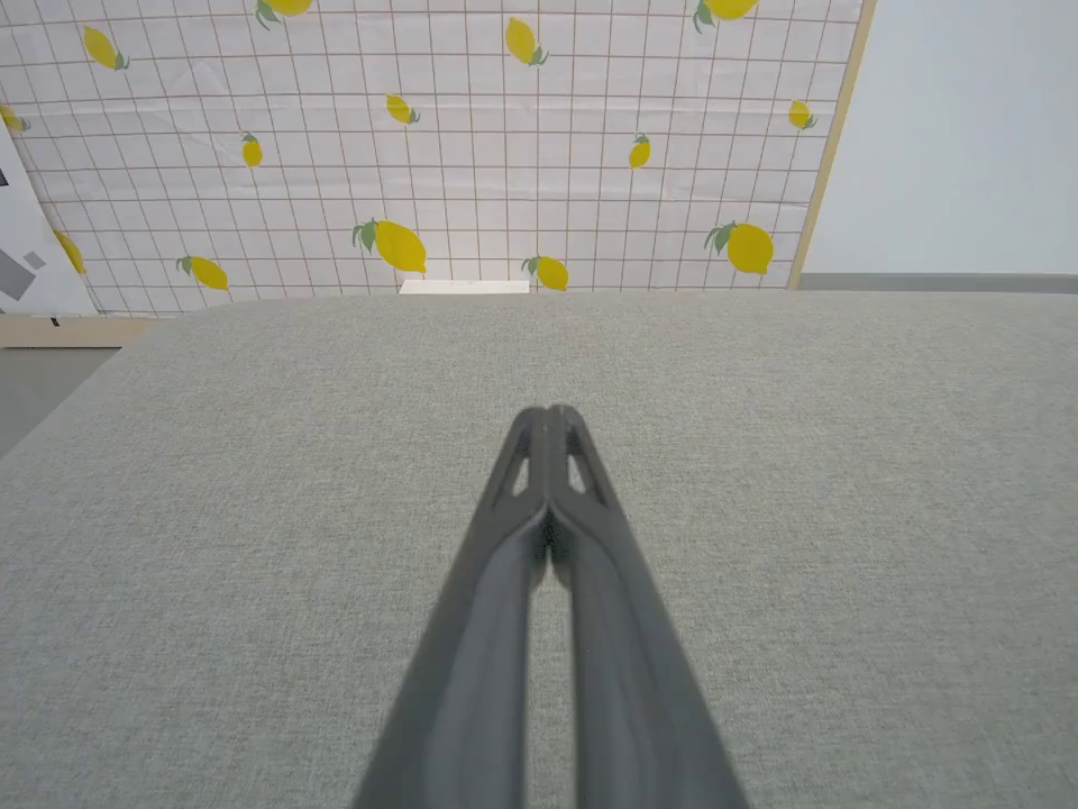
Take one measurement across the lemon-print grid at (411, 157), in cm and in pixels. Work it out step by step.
True span ≈ 125.0 cm
Edges: (24, 157), (820, 157)
Span in the image = 820 - 24 = 796 px
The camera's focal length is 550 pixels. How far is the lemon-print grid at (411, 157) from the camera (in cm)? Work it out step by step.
Depth = focal length · true span / span in the image = 550 · 125.0 / 796 = 86.4 cm
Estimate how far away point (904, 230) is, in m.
1.084
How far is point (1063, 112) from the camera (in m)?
0.945
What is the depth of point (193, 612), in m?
0.210
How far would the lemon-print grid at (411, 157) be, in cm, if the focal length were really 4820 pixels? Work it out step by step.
Depth = focal length · true span / span in the image = 4820 · 125.0 / 796 = 756.9 cm
